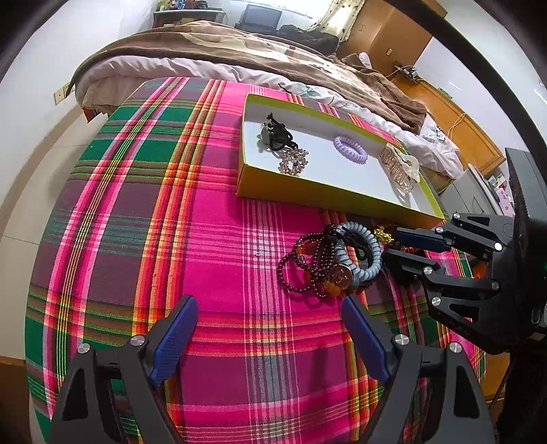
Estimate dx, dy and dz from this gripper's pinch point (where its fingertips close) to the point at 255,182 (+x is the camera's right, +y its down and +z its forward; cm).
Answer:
(-1.1, -7.7, 2.4)

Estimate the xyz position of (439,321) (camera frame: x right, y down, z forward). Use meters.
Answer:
(0.122, 0.060, 0.107)

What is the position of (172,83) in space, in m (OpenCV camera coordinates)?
(-0.162, -0.257, 0.246)

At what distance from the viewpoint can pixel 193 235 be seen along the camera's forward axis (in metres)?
0.140

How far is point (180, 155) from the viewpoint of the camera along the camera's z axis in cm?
17.3

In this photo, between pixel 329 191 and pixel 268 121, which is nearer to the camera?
pixel 329 191

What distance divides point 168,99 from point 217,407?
1.107 feet

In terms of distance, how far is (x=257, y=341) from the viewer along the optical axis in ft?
0.389

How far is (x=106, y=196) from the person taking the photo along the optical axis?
12.9 cm

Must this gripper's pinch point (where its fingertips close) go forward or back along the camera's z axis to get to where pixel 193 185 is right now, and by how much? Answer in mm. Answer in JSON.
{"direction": "forward", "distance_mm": 30}

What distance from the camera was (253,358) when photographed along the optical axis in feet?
0.368

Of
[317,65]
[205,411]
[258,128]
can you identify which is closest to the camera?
[205,411]

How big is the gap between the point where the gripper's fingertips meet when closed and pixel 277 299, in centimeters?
0.8

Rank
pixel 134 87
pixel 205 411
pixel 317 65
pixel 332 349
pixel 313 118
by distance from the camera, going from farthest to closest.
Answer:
pixel 317 65 → pixel 134 87 → pixel 313 118 → pixel 332 349 → pixel 205 411

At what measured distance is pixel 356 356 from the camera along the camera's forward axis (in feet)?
0.428

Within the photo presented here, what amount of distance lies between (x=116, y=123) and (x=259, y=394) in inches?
11.80

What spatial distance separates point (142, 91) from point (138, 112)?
0.081 metres

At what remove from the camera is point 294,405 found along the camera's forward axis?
0.102 meters

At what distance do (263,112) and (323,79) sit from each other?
0.739 m

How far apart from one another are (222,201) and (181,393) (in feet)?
0.460

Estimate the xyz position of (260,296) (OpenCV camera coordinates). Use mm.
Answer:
(-7, 38, 134)

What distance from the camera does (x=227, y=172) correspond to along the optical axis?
0.179 m

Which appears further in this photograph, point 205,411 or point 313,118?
point 313,118

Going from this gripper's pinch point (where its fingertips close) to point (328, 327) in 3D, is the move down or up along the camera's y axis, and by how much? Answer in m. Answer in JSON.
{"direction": "down", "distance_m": 0.028}

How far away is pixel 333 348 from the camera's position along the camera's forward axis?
0.129 m

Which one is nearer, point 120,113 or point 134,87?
point 120,113

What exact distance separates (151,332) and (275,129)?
211 millimetres
